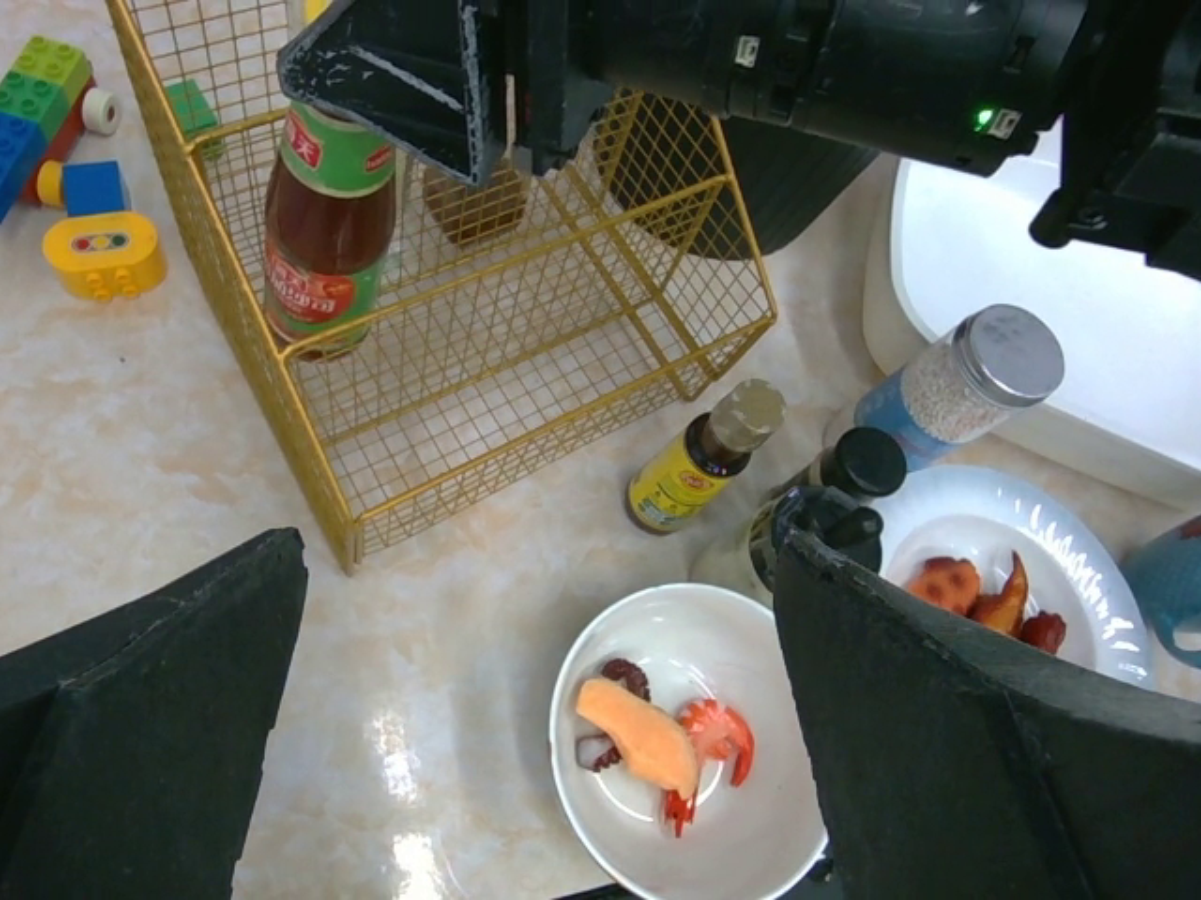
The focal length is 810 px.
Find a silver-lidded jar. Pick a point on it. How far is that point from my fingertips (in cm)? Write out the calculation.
Where the fingertips would meet: at (531, 555), depth ~ 14.9 cm
Silver-lidded jar: at (989, 370), depth ~ 42.0 cm
Forward = object depth - fingertip depth = 42.0 - 14.9 = 27.1 cm
Right of the fingertips ~ 23.9 cm
Down from the fingertips ~ -6.1 cm
Total distance = sqrt(forward**2 + right**2 + down**2) = sqrt(27.1**2 + 23.9**2 + (-6.1)**2) = 36.6 cm
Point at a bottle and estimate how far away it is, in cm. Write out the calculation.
Location: (691, 469)
Edges: (683, 432), (728, 480)
Size in pixels = sqrt((728 - 683)**2 + (480 - 432)**2) = 66 px
Actual size ~ 3.4 cm
Depth = focal length * actual size / size in pixels = 810 * 3.4 / 66 = 41.7 cm
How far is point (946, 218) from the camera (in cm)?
66.1
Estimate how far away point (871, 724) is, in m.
0.105
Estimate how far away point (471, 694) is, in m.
0.454
